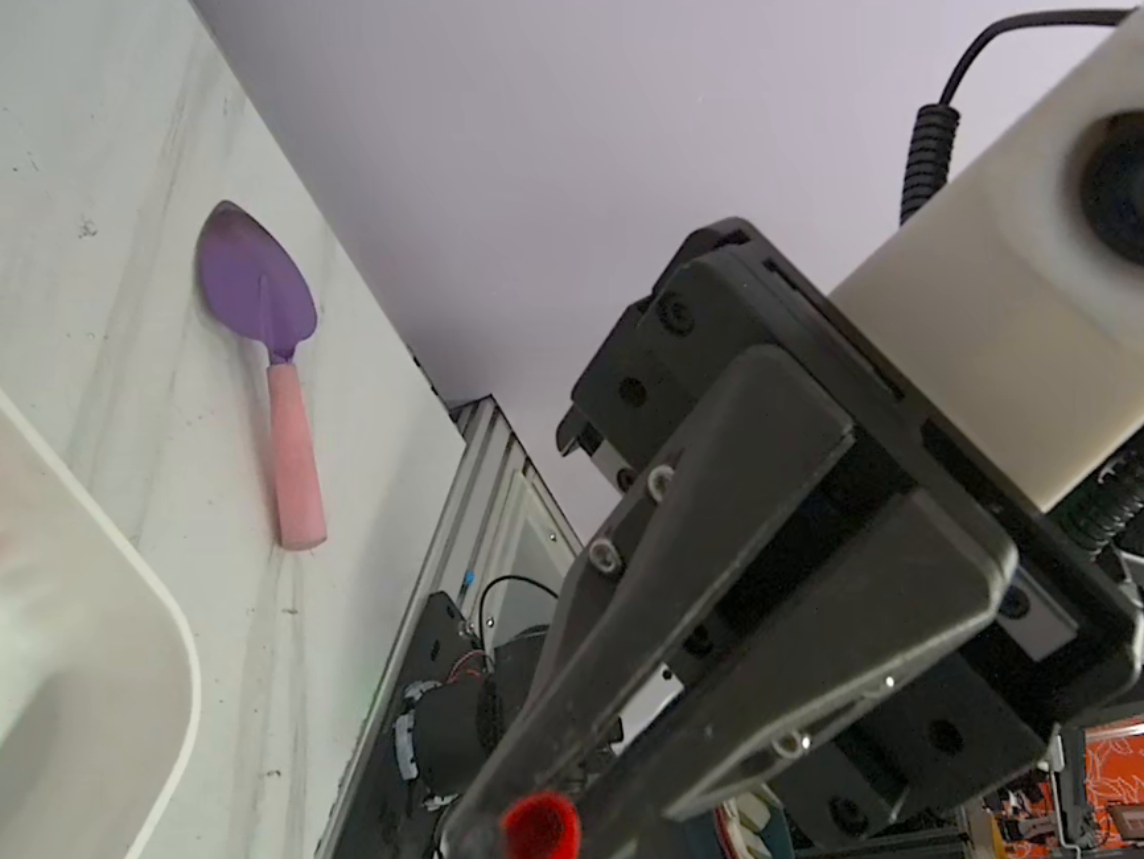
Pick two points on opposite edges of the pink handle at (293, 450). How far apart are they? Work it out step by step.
Physical span ≈ 10.5 cm
Edges: (284, 362), (304, 550)
Span in the image = √((304 - 284)² + (550 - 362)²) = 189 px
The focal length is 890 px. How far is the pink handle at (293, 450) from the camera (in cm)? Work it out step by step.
Distance = focal length × physical span / span in the image = 890 × 10.5 / 189 = 49.4 cm
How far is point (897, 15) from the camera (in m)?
0.603
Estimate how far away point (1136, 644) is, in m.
0.150
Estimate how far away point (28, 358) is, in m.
0.411
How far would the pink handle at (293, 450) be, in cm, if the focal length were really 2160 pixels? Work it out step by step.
Distance = focal length × physical span / span in the image = 2160 × 10.5 / 189 = 120.0 cm
